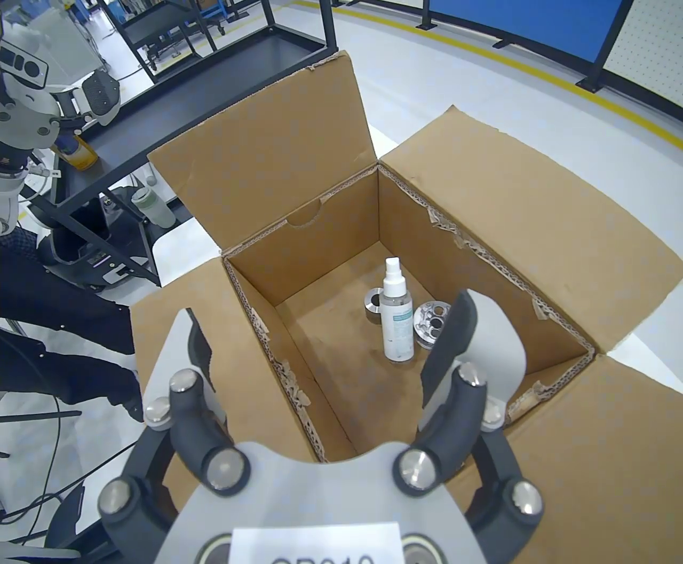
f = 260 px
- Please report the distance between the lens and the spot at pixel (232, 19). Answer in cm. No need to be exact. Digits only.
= 286
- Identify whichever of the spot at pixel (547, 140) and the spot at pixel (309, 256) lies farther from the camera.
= spot at pixel (547, 140)
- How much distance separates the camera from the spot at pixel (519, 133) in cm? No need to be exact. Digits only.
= 141
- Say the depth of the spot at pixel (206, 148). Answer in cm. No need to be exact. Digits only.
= 25
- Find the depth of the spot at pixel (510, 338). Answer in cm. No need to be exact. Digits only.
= 8
